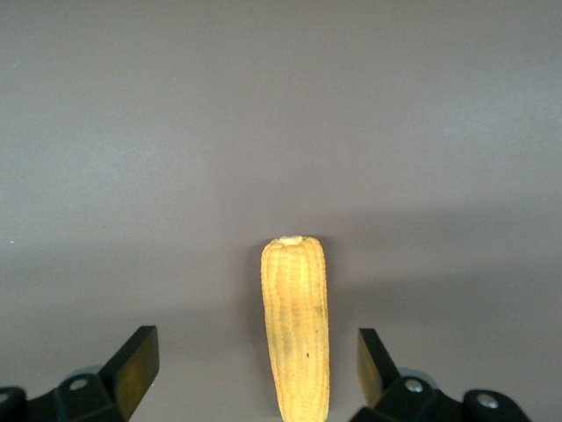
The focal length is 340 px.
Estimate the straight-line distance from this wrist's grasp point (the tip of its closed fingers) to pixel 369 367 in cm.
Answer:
5.7

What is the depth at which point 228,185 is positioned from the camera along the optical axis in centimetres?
28.1

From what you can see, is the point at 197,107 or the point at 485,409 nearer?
the point at 485,409

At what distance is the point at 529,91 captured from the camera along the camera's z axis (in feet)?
0.89

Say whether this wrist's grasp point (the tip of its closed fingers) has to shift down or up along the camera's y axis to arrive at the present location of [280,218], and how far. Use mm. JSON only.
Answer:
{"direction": "up", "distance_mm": 55}

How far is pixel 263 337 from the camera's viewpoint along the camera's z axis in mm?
293

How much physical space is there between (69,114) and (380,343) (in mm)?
290

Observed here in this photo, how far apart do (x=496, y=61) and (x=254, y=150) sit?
20.7 cm

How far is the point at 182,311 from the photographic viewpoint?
0.29m

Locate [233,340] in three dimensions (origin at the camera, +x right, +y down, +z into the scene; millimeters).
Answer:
(-43, 111, 293)

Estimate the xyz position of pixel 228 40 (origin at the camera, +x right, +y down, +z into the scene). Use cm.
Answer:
(-4.4, -13.8, 27.0)

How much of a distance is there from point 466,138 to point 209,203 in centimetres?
21.7

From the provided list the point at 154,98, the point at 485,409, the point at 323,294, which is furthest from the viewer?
the point at 154,98

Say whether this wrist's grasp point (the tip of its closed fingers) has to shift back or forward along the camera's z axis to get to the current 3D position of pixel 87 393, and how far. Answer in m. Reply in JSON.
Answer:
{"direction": "back", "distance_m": 0.062}

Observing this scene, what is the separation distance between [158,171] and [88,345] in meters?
0.17

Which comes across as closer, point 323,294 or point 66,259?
point 323,294

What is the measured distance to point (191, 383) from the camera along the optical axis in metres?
0.30

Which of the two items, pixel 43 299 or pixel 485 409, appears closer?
pixel 485 409

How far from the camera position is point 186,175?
0.920 feet

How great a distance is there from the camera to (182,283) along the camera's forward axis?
28.9 cm

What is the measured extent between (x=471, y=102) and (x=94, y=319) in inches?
14.38

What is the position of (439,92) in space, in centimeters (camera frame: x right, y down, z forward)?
(12.6, -9.6, 27.2)

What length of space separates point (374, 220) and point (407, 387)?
0.617 feet

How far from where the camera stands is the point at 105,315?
29.3 cm

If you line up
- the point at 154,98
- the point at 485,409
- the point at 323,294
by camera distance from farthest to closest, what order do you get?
the point at 154,98 > the point at 323,294 > the point at 485,409

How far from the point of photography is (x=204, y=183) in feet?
0.92

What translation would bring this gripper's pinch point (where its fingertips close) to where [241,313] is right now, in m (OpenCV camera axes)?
(-0.025, 0.027, 0.127)
